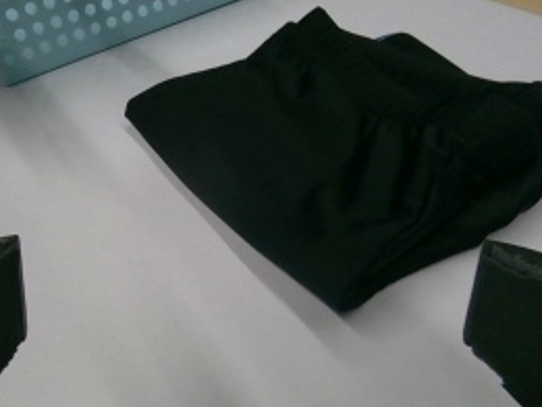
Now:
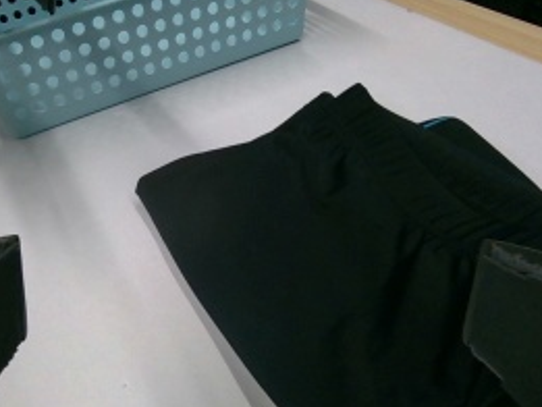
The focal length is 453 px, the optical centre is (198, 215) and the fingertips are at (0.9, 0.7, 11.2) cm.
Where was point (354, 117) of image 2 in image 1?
[315, 35]
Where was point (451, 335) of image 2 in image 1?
[404, 179]
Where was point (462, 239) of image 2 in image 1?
[410, 116]
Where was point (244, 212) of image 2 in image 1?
[224, 118]
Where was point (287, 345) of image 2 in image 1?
[270, 209]
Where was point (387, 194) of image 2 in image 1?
[348, 93]
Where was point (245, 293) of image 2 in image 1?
[230, 177]
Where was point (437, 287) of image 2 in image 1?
[392, 151]
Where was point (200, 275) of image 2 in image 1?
[188, 170]
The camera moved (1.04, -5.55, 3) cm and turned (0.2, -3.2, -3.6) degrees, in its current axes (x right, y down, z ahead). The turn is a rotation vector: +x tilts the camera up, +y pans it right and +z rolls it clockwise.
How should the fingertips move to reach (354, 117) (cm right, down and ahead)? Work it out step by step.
Match in image 1: (315, 35)
Lens distortion: small
Corrected for the turn = (315, 35) rotated by (-0.2, 3.2, 3.6) degrees = (354, 42)
Parallax in y = 42 - 117 = -75 px
Pixels from centre = 42 - 215 = -173 px
Depth = (focal length × move down - pixels from centre × move ahead) / parallax = (453 × (-5.55) - (-173) × 3) / (-75) = (-2514.15 - (-519)) / (-75) = -1995.15 / (-75) = 26.6 cm
Right of the camera = (x - centre x) × depth / focal length = (354 - 198) × 26.6 / 453 = 9.2 cm
Down from the camera = (y - centre y) × depth / focal length = (117 - 215) × 26.6 / 453 = -5.8 cm
Offset = (right, down, depth) - fingertips = (9.2, -5.8, 26.6) - (0.9, 0.7, 11.2) = (8.3, -6.5, 15.4) cm
Would closing now pinch that exact spot? no
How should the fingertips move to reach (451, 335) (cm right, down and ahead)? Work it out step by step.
Match in image 1: (404, 179)
Lens distortion: small
Corrected for the turn = (404, 179) rotated by (-0.2, 3.2, 3.6) degrees = (437, 194)
Parallax in y = 194 - 335 = -141 px
Pixels from centre = 194 - 215 = -21 px
Depth = (focal length × move down - pixels from centre × move ahead) / parallax = (453 × (-5.55) - (-21) × 3) / (-141) = (-2514.15 - (-63)) / (-141) = -2451.15 / (-141) = 17.4 cm
Right of the camera = (x - centre x) × depth / focal length = (451 - 198) × 17.4 / 453 = 9.7 cm
Down from the camera = (y - centre y) × depth / focal length = (335 - 215) × 17.4 / 453 = 4.6 cm
Offset = (right, down, depth) - fingertips = (9.7, 4.6, 17.4) - (0.9, 0.7, 11.2) = (8.8, 3.9, 6.2) cm
Would closing now pinch that exact spot? no
